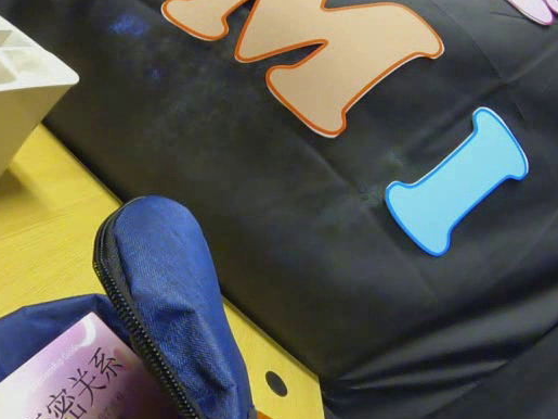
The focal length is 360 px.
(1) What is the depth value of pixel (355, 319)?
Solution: approx. 59 centimetres
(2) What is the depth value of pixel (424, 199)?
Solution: approx. 54 centimetres
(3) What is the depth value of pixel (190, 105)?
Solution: approx. 52 centimetres
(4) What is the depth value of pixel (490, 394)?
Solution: approx. 57 centimetres
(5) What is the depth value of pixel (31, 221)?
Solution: approx. 34 centimetres
